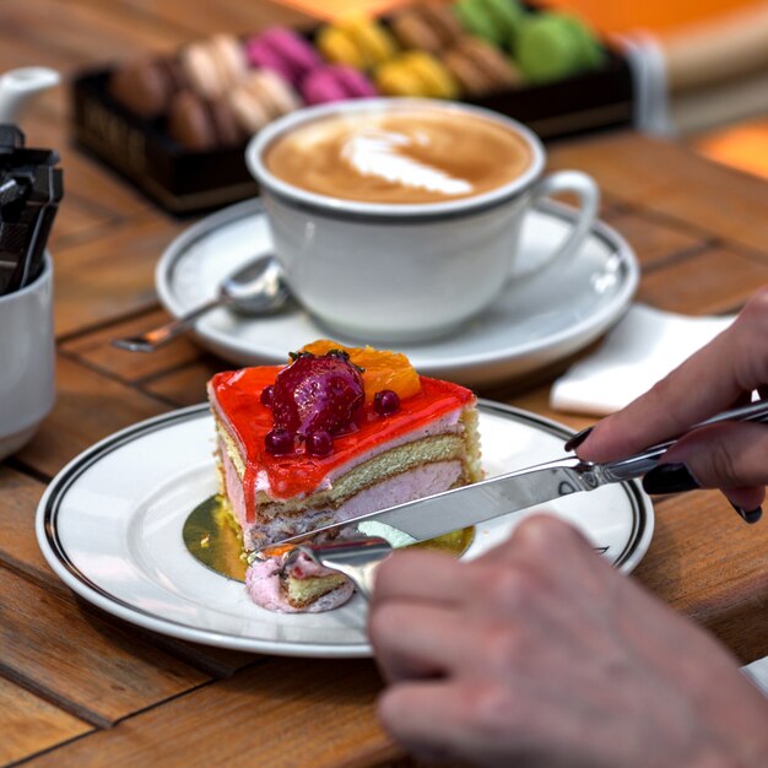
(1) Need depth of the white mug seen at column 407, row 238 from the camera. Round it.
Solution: 30 inches
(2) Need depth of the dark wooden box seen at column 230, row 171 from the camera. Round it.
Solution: 35 inches
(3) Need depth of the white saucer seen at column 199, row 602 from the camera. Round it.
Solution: 25 inches
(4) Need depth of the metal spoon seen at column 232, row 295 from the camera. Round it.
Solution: 31 inches
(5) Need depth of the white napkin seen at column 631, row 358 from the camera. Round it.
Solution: 30 inches
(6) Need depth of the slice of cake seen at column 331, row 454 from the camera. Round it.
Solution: 26 inches
